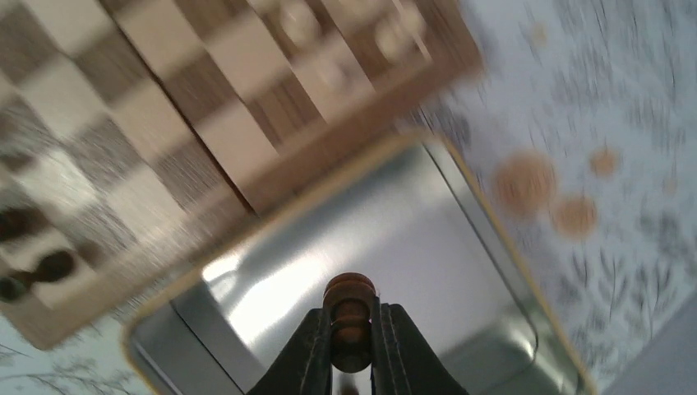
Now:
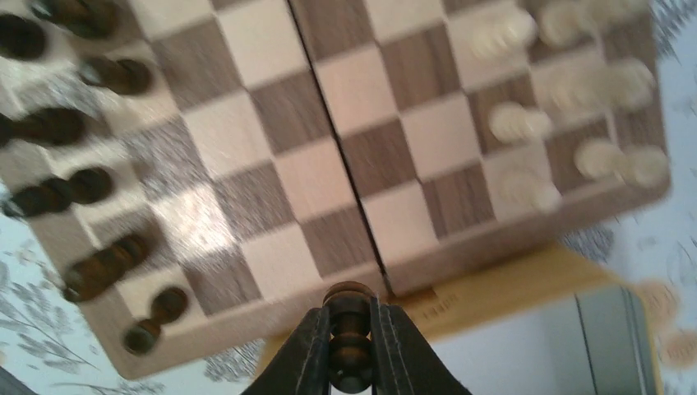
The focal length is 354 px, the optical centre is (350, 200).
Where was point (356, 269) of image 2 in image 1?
[211, 194]
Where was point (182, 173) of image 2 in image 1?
[33, 142]
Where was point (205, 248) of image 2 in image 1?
[74, 207]
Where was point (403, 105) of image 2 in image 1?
[202, 33]
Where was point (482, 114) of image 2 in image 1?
[276, 25]
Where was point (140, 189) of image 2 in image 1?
[2, 166]
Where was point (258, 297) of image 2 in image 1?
[133, 241]
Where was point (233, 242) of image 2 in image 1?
[97, 195]
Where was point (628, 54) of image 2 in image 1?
out of view
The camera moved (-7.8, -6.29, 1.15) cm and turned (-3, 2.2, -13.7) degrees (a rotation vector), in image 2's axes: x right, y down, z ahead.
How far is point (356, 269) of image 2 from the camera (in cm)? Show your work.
Match in image 1: (211, 194)
Lens distortion: small
With the camera's turn undone = (211, 194) rotated by (3, -2.2, 13.7) degrees = (202, 140)
Parallax in x = 202 - 356 = -154 px
Pixels from centre = 202 - 350 = -148 px
Depth = (focal length * move right - pixels from centre * move ahead) / parallax = (354 * (-7.8) - (-148) * 1.15) / (-154) = (-2761.2 - (-170.2)) / (-154) = -2591 / (-154) = 16.8 cm
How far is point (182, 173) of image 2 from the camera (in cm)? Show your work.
Match in image 1: (33, 142)
Lens distortion: small
With the camera's turn undone = (33, 142) rotated by (3, -2.2, 13.7) degrees = (29, 41)
Parallax in x = 29 - 182 = -153 px
Pixels from centre = 29 - 350 = -321 px
Depth = (focal length * move right - pixels from centre * move ahead) / parallax = (354 * (-7.8) - (-321) * 1.15) / (-153) = (-2761.2 - (-369.15)) / (-153) = -2392.05 / (-153) = 15.6 cm
